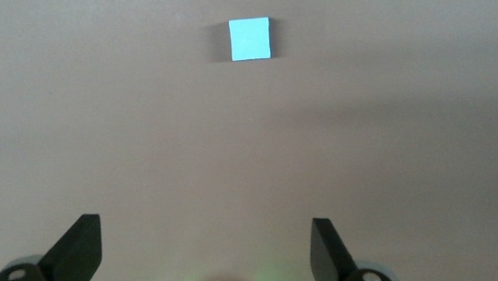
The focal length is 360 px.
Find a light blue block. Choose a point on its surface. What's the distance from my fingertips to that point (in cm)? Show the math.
Where the fingertips would meet: at (206, 238), depth ≈ 16.4 cm
Light blue block: at (249, 33), depth ≈ 54.6 cm
Forward = object depth - fingertip depth = 54.6 - 16.4 = 38.2 cm
Right of the fingertips ≈ 4.2 cm
Down from the fingertips ≈ -16.7 cm
Total distance = √(forward² + right² + down²) = √(38.2² + 4.2² + (-16.7)²) = 41.9 cm
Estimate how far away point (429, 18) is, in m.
0.57
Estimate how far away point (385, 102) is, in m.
0.60
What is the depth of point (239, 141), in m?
0.63
